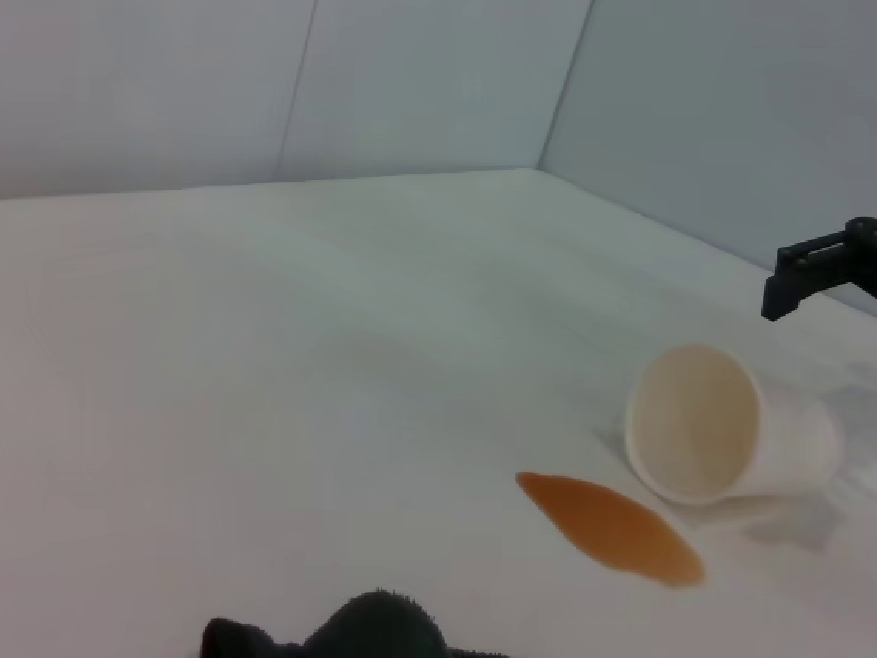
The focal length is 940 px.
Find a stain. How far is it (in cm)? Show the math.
Pixel: (609, 526)
Opposite edges: (517, 482), (704, 576)
Span in pixels = sqrt((704 - 517)^2 + (576 - 482)^2) = 209 px
Real span: about 8.1 cm
Depth = focal length * real span / span in pixels = 940 * 8.1 / 209 = 36.4 cm
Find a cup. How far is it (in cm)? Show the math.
Pixel: (719, 430)
Opposite edges: (696, 505), (763, 374)
Span in pixels = sqrt((763 - 696)^2 + (505 - 374)^2) = 147 px
Real span: about 6.7 cm
Depth = focal length * real span / span in pixels = 940 * 6.7 / 147 = 42.8 cm
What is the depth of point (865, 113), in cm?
80.8
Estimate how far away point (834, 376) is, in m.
0.657
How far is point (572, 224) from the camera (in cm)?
81.7
